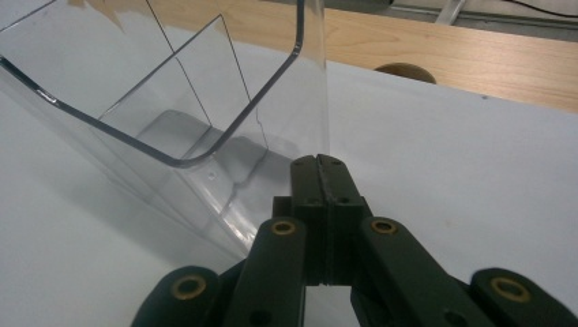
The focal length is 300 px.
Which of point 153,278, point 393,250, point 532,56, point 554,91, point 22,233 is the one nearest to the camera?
point 393,250

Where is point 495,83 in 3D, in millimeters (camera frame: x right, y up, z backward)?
(142, 55, -202)

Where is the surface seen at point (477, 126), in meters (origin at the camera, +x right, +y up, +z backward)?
(0.102, 0.020, -0.158)

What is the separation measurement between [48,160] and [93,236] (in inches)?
3.10

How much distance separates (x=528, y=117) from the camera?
0.514 ft

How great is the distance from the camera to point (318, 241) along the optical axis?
3.05 inches

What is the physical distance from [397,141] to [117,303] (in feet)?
0.517

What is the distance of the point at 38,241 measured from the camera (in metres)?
0.157

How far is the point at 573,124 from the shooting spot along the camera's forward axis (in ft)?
0.493

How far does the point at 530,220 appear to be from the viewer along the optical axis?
12.7 centimetres

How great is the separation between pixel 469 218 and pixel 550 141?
0.208 ft

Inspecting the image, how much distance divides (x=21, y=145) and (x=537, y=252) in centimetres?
30.5

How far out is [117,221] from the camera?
0.157 meters

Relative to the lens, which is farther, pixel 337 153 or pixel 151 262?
pixel 337 153

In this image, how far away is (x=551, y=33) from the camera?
3.654ft

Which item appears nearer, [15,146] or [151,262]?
[151,262]

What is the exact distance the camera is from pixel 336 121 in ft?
0.576

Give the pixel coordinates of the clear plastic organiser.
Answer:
(169, 115)
